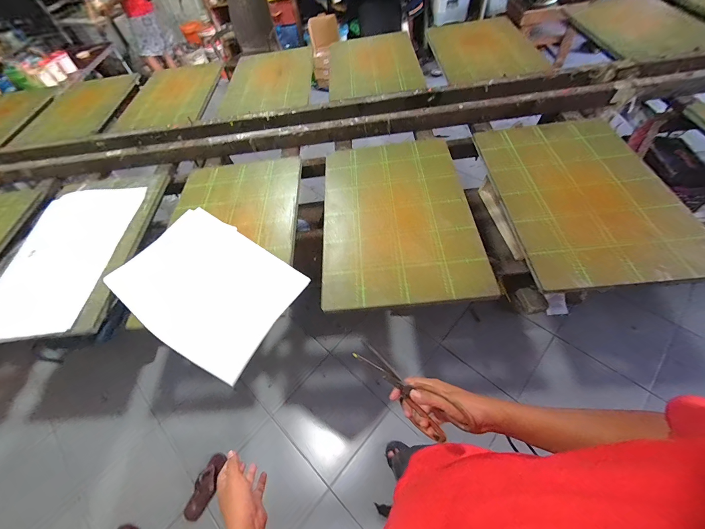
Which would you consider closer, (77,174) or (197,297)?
(197,297)

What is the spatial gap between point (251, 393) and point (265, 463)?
0.303 m

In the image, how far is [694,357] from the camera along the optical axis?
1.311 meters

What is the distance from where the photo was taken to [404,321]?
1.540 metres

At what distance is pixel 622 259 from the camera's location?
2.172ft

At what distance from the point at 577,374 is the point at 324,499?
4.068 feet

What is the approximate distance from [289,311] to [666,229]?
57.42 inches

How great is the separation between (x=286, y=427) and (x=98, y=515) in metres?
0.841

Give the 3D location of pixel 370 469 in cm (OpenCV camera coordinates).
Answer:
(7.5, 88.5, 129.1)

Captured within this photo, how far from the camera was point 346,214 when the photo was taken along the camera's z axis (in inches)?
33.14

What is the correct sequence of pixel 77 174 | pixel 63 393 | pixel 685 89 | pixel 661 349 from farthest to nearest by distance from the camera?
pixel 63 393 → pixel 661 349 → pixel 77 174 → pixel 685 89

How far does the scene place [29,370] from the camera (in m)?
1.486

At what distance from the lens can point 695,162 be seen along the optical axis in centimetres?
117.1

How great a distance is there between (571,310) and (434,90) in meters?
1.240

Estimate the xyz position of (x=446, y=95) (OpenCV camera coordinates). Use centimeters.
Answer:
(33.3, -59.7, 105.9)

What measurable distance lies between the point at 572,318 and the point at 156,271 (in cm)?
177.3

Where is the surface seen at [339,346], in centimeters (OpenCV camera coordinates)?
(-7.2, 43.5, 157.7)

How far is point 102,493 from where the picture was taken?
132.6 cm

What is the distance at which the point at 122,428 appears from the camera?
1.467 meters

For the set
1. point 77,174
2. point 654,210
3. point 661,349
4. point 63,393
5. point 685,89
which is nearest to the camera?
point 654,210

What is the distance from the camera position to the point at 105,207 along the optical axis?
99.1 cm

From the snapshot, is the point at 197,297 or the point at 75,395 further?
the point at 75,395

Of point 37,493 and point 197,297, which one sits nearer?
point 197,297
